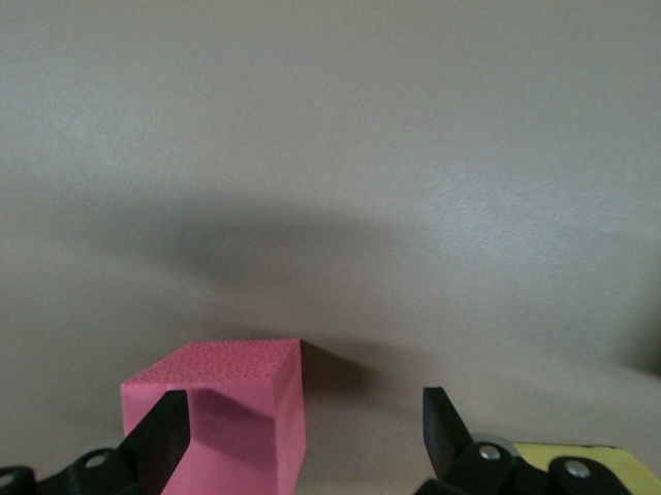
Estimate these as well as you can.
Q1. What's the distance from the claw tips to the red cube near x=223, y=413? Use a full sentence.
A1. From the fingertips, the distance to the red cube near x=223, y=413 comes to 3.4 centimetres.

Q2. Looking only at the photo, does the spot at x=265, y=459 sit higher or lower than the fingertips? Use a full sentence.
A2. In the photo, the spot at x=265, y=459 appears lower than the fingertips.

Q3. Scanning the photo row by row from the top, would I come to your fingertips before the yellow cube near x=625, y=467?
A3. Yes.

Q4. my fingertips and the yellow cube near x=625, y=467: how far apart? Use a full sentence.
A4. The yellow cube near x=625, y=467 is located 15.0 centimetres from the end effector's fingertips.

